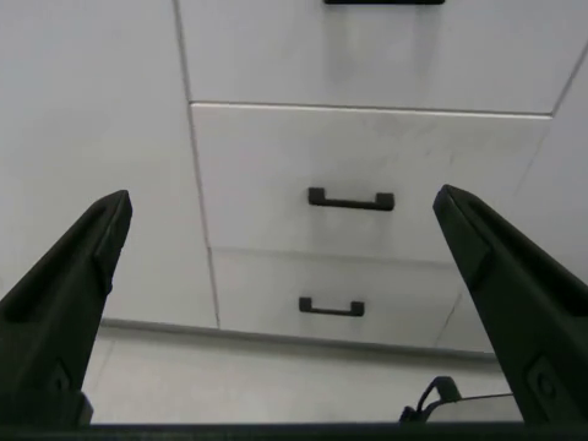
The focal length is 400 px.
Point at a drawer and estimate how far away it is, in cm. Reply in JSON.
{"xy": [467, 54], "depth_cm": 37.7}
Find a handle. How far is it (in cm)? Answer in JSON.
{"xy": [305, 301], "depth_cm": 64.0}
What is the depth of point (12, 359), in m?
0.07
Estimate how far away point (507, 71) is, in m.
0.38
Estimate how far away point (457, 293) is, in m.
0.59
